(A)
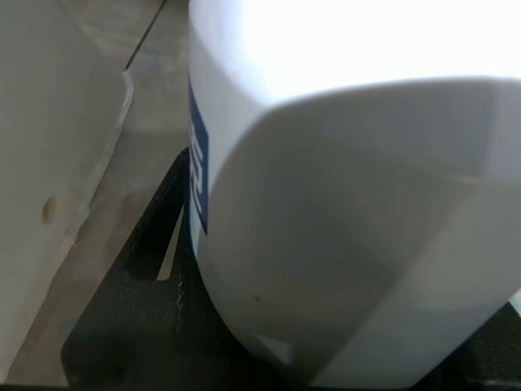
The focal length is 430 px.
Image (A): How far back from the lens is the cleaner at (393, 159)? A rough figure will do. 42 millimeters.
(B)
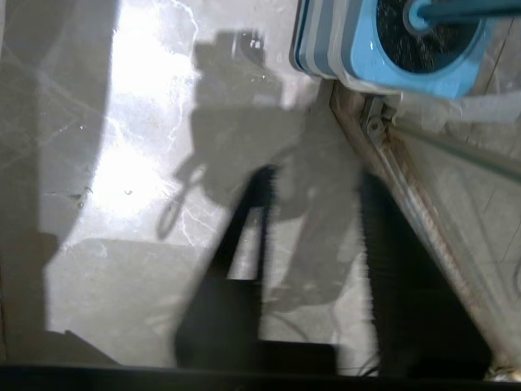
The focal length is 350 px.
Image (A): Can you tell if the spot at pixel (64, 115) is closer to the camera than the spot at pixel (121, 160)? Yep.
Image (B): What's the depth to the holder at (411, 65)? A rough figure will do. 221 millimeters.
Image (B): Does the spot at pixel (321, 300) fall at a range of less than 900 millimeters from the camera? Yep.
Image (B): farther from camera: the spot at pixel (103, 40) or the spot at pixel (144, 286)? The spot at pixel (144, 286).
